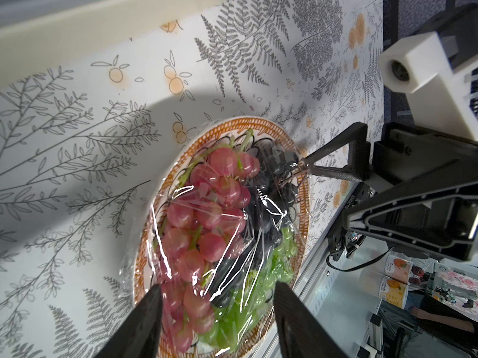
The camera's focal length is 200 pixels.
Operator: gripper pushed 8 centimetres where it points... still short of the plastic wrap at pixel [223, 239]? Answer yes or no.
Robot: No
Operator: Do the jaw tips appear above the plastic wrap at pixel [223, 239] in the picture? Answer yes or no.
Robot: No
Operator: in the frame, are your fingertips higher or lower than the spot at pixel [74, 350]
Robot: Higher
